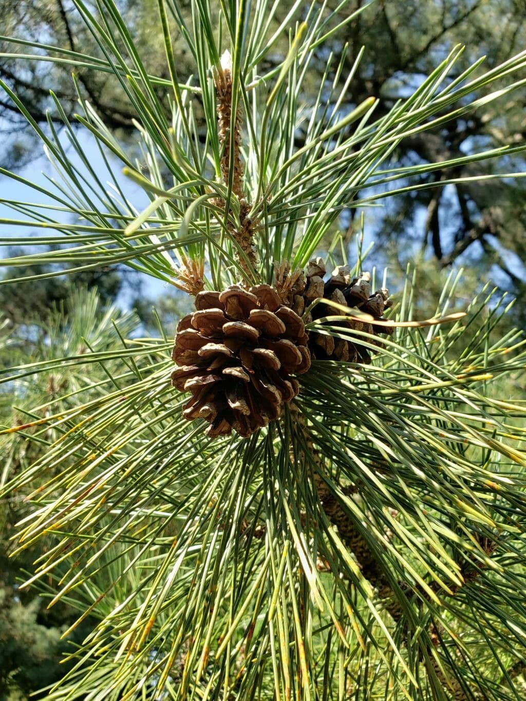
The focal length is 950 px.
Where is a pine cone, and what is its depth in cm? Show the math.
Position in the image: (239, 359)
Edges: (217, 434), (260, 284)
Span in the image = √((260 - 217)² + (434 - 284)²) = 156 px
Physical span ≈ 6.6 cm
Distance from the camera = focal length × physical span / span in the image = 950 × 6.6 / 156 = 40.2 cm
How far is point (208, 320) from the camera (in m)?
0.399
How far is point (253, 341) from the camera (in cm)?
40.2
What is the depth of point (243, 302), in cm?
39.9
